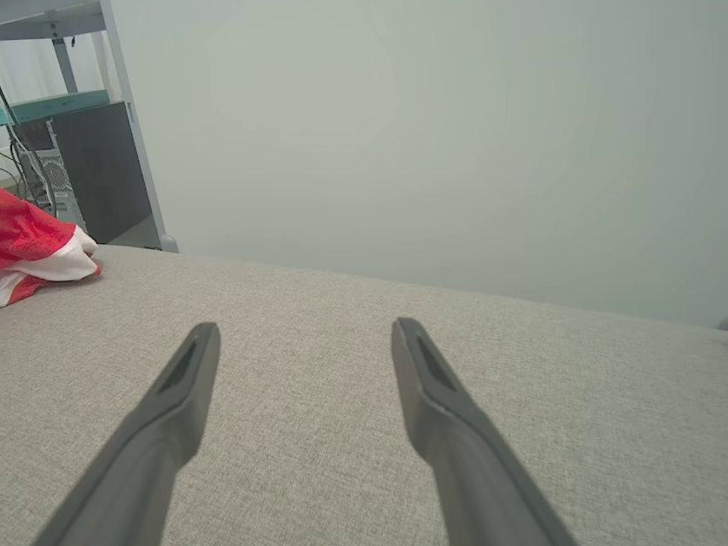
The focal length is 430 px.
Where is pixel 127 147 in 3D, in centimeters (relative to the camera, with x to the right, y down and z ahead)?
(-93.7, -50.5, 161.3)

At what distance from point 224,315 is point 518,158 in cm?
44.7

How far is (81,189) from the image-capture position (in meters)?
1.360

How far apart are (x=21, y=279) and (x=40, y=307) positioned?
0.047 m

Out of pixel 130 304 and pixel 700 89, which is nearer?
pixel 130 304

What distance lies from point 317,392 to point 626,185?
1.655 ft

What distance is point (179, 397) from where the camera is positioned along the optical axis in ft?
0.250

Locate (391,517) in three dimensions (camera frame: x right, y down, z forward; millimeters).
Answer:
(12, 102, 176)

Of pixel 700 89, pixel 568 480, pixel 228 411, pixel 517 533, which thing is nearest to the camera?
pixel 517 533

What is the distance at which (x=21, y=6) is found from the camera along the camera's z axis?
0.829m

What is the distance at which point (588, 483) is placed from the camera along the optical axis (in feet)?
0.644

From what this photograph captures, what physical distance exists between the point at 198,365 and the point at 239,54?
0.693 metres

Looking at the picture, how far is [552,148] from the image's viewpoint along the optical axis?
0.579 m

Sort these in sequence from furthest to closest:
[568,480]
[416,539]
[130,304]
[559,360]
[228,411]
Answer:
[130,304] > [559,360] > [228,411] > [568,480] > [416,539]

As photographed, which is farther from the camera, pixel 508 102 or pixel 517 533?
pixel 508 102

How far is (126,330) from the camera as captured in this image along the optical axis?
304 millimetres

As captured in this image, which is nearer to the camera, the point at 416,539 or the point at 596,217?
the point at 416,539

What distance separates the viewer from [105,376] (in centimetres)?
25.3

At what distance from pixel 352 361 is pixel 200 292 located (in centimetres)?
17.2

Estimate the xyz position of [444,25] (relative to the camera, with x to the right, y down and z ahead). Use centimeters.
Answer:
(9.7, -30.4, 56.0)

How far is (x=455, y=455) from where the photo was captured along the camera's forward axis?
73mm

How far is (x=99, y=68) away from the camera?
6.056 feet

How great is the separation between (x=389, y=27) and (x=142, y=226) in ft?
4.925
